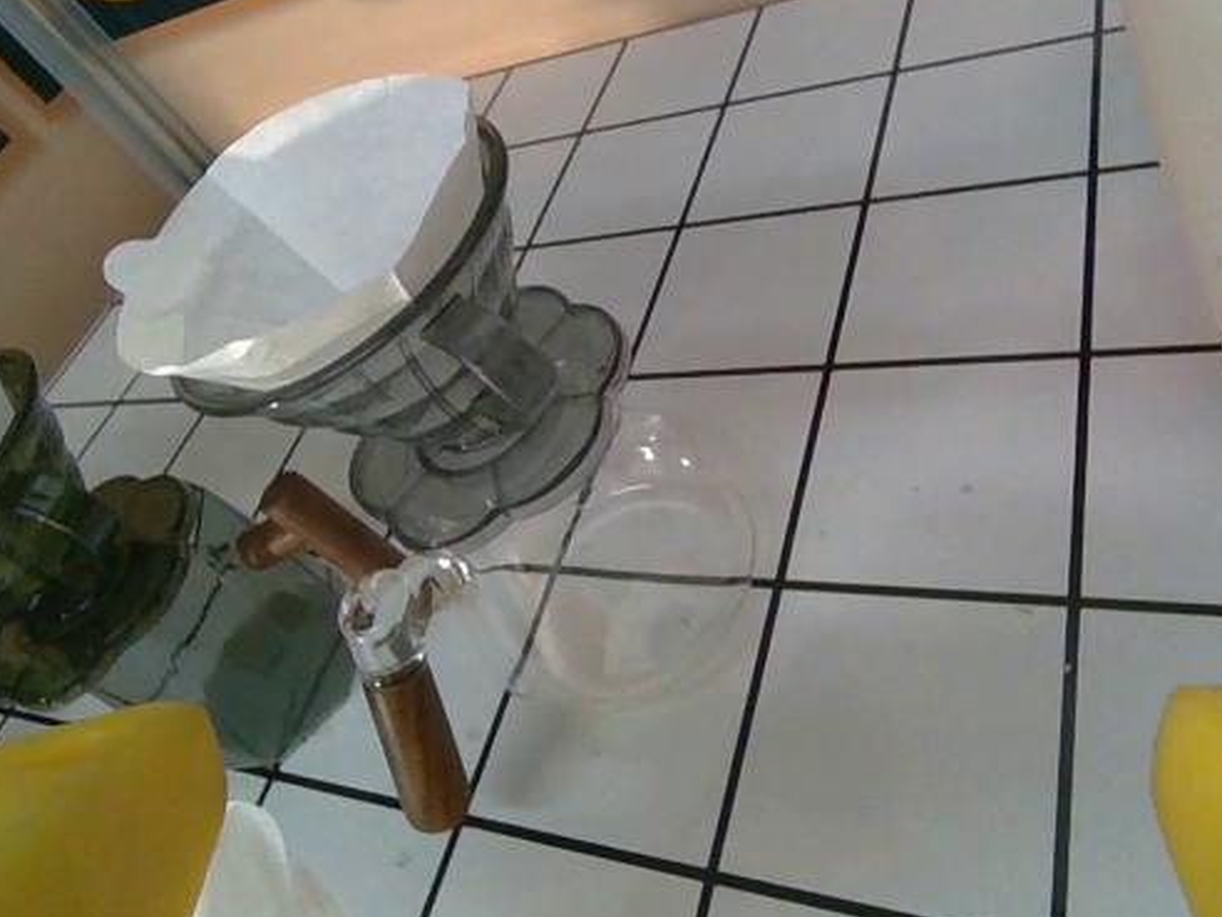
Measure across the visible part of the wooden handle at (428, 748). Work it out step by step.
Physical span ≈ 2.0 cm
Opposite edges: (389, 761), (453, 740)
Apparent span = sqrt((453 - 389)^2 + (761 - 740)^2) = 67 px
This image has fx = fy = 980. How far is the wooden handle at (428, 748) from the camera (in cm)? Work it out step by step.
Depth = focal length * physical span / apparent span = 980 * 2.0 / 67 = 29.3 cm
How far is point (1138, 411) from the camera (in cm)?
33.8
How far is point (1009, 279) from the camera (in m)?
0.398
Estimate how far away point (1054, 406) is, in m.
0.353
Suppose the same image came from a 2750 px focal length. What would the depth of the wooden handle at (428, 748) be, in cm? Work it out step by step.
Depth = focal length * physical span / apparent span = 2750 * 2.0 / 67 = 82.1 cm
